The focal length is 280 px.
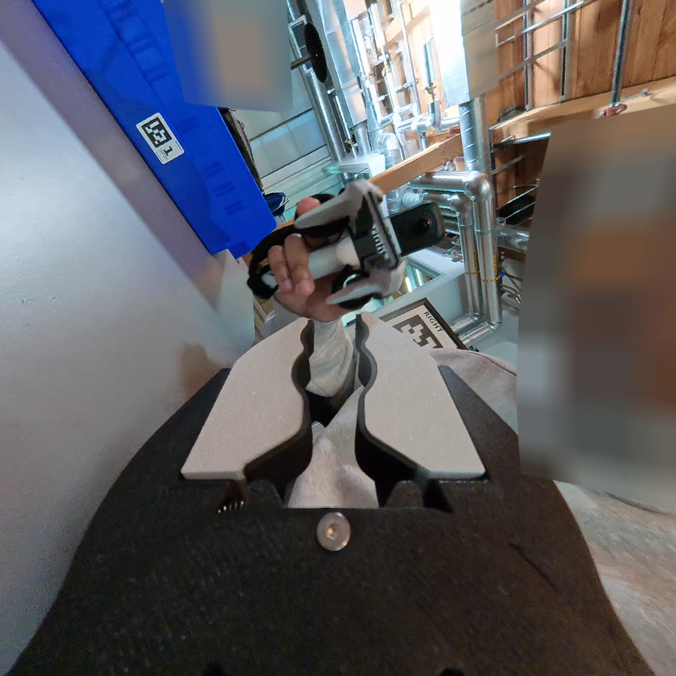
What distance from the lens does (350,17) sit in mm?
3483

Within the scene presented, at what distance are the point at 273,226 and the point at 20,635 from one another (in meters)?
0.392

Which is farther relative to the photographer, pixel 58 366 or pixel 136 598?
pixel 58 366

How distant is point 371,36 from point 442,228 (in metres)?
5.034

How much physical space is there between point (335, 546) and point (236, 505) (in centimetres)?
2.5

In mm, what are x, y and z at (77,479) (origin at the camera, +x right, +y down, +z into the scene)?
(-86, 47, 94)

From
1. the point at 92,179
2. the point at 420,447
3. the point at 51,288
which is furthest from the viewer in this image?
the point at 92,179

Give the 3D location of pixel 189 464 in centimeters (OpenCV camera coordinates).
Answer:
(-3.4, 2.9, 6.5)

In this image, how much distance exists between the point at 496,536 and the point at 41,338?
15.4 centimetres

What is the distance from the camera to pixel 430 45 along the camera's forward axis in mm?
2308

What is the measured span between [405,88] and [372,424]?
16.950ft

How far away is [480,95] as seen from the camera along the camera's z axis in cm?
223.4

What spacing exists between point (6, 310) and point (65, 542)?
0.080 meters

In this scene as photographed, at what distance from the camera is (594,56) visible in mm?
2077

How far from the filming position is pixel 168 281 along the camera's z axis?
0.231m

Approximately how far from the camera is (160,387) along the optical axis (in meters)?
0.156

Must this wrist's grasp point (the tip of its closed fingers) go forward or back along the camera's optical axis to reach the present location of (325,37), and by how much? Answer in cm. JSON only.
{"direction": "forward", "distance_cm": 391.4}

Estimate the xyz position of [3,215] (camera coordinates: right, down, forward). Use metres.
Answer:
(-0.138, -0.051, 0.117)

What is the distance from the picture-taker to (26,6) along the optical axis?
24.0 centimetres

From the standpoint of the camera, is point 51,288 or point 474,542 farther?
point 51,288

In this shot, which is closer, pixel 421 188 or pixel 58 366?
pixel 58 366

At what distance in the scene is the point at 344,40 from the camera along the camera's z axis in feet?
12.503

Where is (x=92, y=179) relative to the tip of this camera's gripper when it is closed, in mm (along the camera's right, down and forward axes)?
(-171, -102, 55)

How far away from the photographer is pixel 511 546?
5.1 cm

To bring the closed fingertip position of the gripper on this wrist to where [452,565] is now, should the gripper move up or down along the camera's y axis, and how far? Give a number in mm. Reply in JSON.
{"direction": "down", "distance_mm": 46}

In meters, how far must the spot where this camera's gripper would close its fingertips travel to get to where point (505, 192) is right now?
3.949

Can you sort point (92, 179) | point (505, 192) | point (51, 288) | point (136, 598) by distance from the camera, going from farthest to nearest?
1. point (505, 192)
2. point (92, 179)
3. point (51, 288)
4. point (136, 598)
